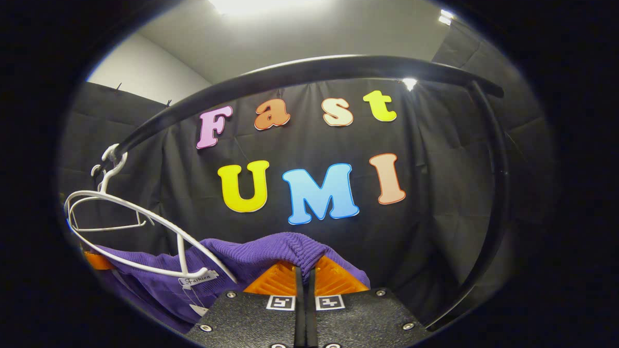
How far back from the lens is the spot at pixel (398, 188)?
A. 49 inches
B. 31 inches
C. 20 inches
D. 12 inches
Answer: B
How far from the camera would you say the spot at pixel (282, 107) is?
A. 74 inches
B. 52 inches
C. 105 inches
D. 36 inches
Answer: D
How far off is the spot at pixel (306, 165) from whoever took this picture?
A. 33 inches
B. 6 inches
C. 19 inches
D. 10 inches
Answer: A
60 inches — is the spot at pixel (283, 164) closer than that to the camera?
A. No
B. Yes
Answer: B
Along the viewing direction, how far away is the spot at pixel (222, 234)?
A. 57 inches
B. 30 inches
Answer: B
